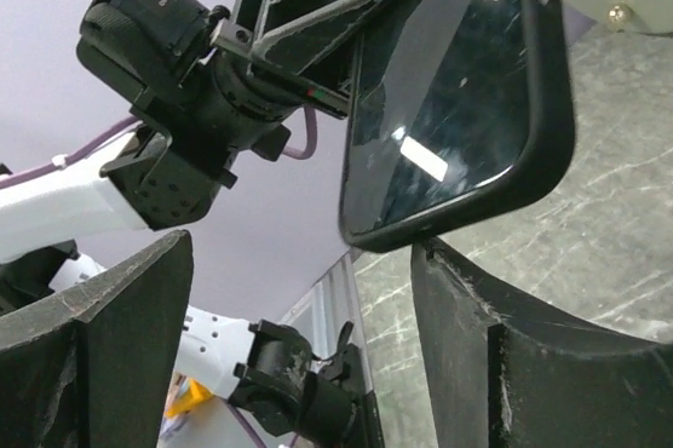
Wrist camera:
Q: Along the approach direction, how far is the phone past the fingertips? Roughly is fine.
A: 1 cm
Q: For alignment with the phone, is a rightward move of the end effector required? Write 1 for yes and 0 for no.
A: 1
